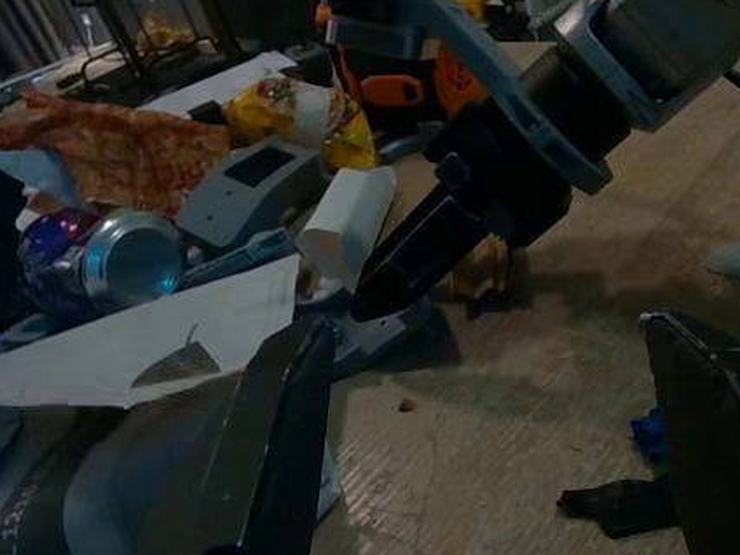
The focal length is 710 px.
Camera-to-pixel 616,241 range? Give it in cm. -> about 34.3 centimetres
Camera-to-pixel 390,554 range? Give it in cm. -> about 24.3 centimetres
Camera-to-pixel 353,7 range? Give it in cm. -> about 27.6 centimetres
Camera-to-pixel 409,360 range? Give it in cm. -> about 32.1 centimetres
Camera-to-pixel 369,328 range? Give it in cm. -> about 33.5 centimetres
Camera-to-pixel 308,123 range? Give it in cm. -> about 50.3 centimetres
